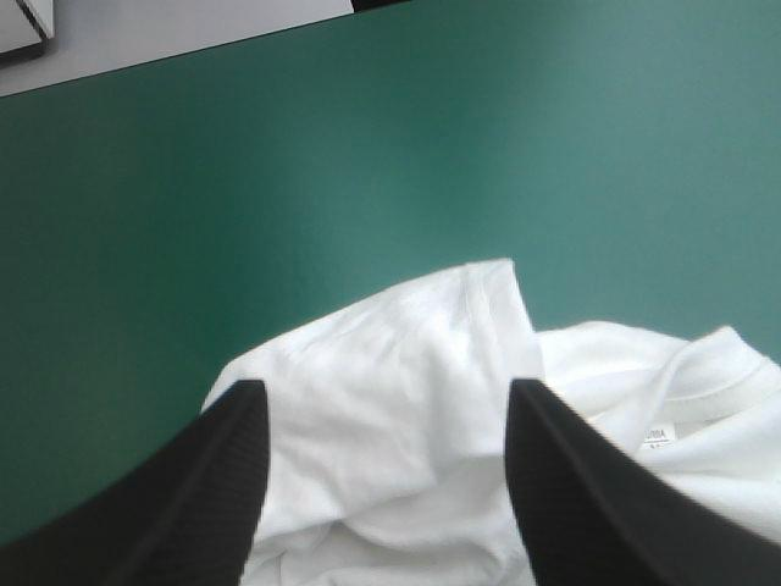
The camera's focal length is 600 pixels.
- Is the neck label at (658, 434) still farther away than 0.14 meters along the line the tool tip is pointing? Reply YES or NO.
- NO.
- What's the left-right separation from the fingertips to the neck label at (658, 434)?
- 4.2 inches right.
